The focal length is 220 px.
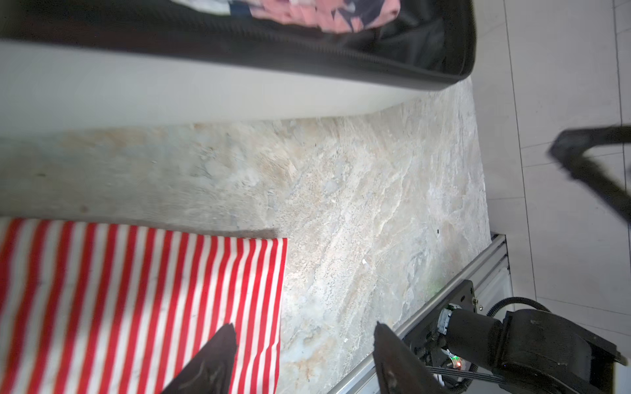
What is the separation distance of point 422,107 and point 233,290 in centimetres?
35.2

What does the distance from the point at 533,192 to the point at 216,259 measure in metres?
0.616

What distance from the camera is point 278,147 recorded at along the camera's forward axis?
20.2cm

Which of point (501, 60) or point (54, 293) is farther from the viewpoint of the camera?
point (501, 60)

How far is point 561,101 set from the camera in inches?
16.03

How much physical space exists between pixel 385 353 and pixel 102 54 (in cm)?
13.4

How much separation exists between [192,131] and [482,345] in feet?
1.304

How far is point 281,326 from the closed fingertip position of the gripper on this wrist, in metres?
0.118

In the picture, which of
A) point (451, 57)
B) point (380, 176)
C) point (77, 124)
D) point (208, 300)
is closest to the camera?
point (77, 124)

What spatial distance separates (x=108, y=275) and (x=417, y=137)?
1.221 ft

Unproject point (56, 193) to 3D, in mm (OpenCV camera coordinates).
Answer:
(-142, -8, 125)

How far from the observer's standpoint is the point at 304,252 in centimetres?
21.4

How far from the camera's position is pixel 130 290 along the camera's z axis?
14.2cm

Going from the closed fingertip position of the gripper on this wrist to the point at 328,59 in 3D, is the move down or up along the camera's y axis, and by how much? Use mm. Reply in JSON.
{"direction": "up", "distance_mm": 120}

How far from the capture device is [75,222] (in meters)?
0.129

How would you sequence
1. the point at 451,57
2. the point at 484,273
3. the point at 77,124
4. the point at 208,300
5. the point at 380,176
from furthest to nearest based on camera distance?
the point at 484,273
the point at 380,176
the point at 451,57
the point at 208,300
the point at 77,124

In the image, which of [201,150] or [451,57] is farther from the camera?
[451,57]

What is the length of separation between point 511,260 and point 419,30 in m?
0.548

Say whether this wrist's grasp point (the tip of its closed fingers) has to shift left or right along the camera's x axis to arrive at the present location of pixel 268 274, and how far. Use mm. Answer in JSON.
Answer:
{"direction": "left", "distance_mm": 31}

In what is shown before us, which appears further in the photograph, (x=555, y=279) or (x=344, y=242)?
(x=555, y=279)

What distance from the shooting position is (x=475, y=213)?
434 mm

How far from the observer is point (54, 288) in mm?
123

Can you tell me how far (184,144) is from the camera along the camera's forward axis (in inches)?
6.33

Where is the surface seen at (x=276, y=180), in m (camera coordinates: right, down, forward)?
(-0.027, -0.023, 0.200)

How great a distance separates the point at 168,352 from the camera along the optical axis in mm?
151

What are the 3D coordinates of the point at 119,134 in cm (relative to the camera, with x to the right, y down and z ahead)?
(-11.9, -4.5, 14.1)

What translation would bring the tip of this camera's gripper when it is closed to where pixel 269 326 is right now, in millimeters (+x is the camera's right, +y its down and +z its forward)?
(-30, 43, 95)
